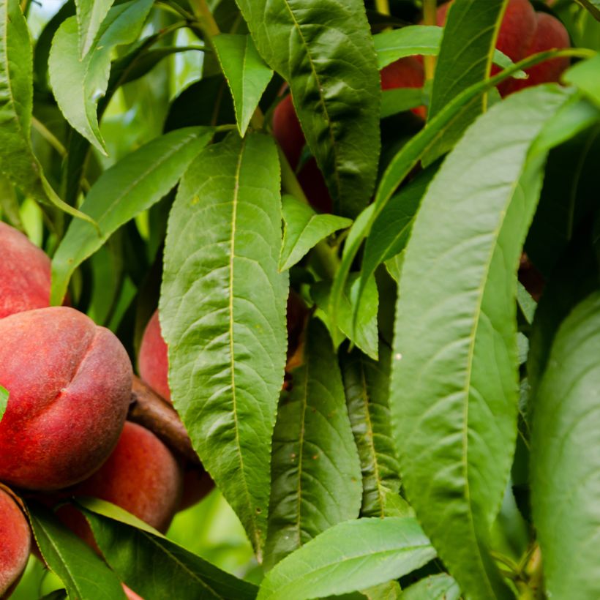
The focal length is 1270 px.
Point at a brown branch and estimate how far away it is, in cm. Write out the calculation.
Position in the image: (160, 420)
Opposite edges: (132, 388), (200, 465)
Apparent size = √((200 - 132)² + (465 - 388)²) = 103 px
Actual size ≈ 4.1 cm
Depth = focal length × actual size / apparent size = 1270 × 4.1 / 103 = 50.6 cm
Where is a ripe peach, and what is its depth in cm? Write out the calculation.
Position in the image: (138, 478)
Opposite edges: (109, 458), (178, 505)
Apparent size = √((178 - 109)² + (505 - 458)²) = 83 px
Actual size ≈ 3.2 cm
Depth = focal length × actual size / apparent size = 1270 × 3.2 / 83 = 49.0 cm
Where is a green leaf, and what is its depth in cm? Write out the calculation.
Position in the image: (227, 315)
Opposite edges: (225, 140), (260, 555)
Apparent size = √((260 - 225)² + (555 - 140)²) = 416 px
Actual size ≈ 14.4 cm
Depth = focal length × actual size / apparent size = 1270 × 14.4 / 416 = 44.0 cm
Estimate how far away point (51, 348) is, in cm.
44.8
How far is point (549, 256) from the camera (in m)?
0.425
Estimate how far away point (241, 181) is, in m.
0.460
